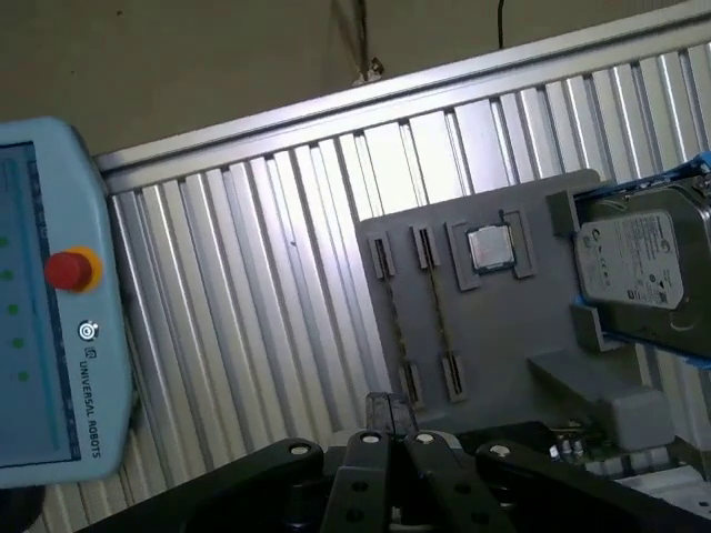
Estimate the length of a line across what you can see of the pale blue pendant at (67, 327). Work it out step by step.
Actual size ~ 28.8 cm
Endpoints: (67, 124), (67, 481)
Size in pixels = 481 - 124 = 357 px
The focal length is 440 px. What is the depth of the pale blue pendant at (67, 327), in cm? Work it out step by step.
Distance = focal length * actual size / size in pixels = 440 * 28.8 / 357 = 35.5 cm
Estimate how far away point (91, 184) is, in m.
0.342
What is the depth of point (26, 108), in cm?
121.4
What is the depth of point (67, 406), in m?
0.354
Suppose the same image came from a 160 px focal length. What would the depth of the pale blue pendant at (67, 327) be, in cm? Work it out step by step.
Distance = focal length * actual size / size in pixels = 160 * 28.8 / 357 = 12.9 cm
